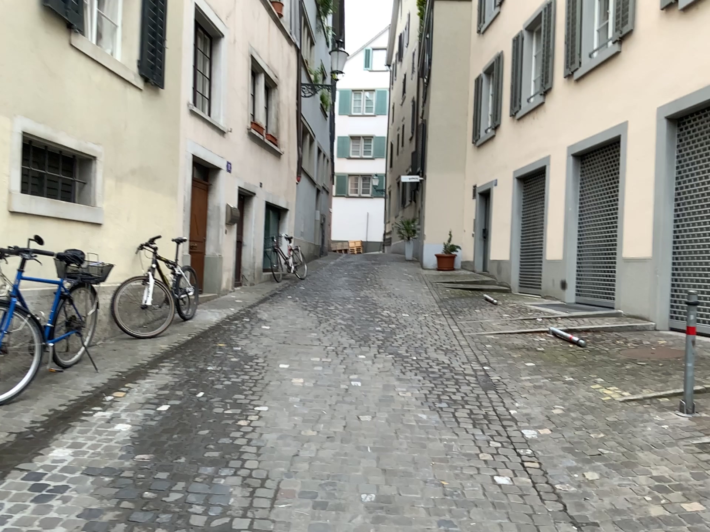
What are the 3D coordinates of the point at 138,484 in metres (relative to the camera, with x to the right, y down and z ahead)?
(-1.04, 1.08, 2.92)

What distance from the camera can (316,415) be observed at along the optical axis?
4051 millimetres

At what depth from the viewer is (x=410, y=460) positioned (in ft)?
11.1

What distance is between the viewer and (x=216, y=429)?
3711 mm

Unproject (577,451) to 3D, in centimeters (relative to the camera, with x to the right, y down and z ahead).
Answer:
(136, 111, 353)

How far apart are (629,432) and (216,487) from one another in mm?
2606

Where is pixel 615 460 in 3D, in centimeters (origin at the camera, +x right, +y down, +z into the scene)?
(153, 111, 340)

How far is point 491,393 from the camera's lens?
470 cm

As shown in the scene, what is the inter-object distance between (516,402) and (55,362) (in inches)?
147

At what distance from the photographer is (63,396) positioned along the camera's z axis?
13.7 ft

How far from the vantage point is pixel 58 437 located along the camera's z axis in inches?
136

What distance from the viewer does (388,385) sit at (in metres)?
4.89

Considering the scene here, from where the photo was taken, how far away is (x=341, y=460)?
3.33 meters

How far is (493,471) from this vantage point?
326 centimetres
